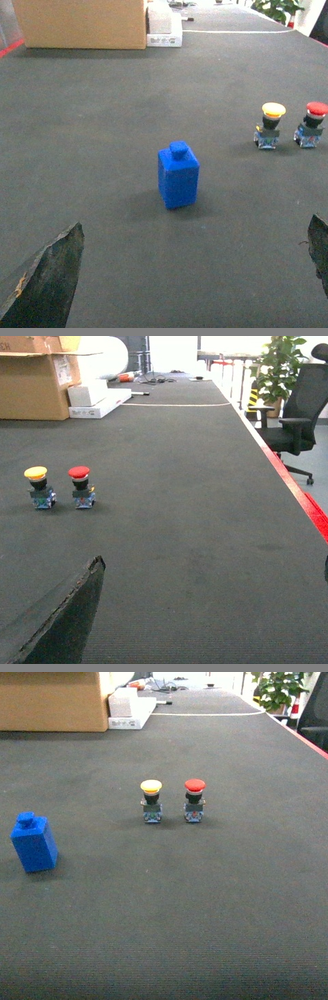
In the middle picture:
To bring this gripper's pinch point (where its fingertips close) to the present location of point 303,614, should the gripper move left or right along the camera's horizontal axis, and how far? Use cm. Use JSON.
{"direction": "right", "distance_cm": 15.6}

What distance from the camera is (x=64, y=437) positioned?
3.243 feet

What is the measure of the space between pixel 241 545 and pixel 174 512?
0.152 metres

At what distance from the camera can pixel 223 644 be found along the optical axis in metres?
0.299

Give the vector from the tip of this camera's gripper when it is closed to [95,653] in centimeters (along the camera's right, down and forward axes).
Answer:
(-9.3, 14.3, 20.3)

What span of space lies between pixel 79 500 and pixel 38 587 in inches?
7.91

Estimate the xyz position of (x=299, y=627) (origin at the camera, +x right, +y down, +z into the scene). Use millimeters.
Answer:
(161, 152, 309)

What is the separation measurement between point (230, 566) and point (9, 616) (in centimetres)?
29.4

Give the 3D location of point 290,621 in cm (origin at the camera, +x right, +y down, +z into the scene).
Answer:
(15.2, 14.8, 31.6)

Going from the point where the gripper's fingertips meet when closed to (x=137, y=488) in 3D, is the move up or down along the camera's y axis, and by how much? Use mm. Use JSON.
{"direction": "up", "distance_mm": 50}

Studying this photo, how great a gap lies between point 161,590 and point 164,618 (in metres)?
0.043

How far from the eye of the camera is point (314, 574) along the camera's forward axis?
37.8 centimetres

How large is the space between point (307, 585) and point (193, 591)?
16.0 cm

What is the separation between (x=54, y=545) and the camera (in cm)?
46.2

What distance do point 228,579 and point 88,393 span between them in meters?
1.043

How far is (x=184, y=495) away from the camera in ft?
1.972

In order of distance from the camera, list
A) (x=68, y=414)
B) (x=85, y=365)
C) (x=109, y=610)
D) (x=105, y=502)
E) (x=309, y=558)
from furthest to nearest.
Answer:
1. (x=85, y=365)
2. (x=68, y=414)
3. (x=105, y=502)
4. (x=309, y=558)
5. (x=109, y=610)

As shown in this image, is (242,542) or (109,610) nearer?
(109,610)

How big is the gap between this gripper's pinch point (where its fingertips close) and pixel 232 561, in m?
0.330

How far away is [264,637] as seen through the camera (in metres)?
0.302

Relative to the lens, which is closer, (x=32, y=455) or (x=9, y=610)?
(x=9, y=610)

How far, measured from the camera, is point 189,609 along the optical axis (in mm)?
340

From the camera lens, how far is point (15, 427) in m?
1.096

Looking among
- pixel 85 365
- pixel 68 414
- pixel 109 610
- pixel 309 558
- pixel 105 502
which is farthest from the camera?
pixel 85 365

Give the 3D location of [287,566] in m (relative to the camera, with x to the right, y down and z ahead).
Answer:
(0.186, 0.100, 0.394)

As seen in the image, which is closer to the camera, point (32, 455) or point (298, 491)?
point (298, 491)

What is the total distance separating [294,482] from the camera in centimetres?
64.8
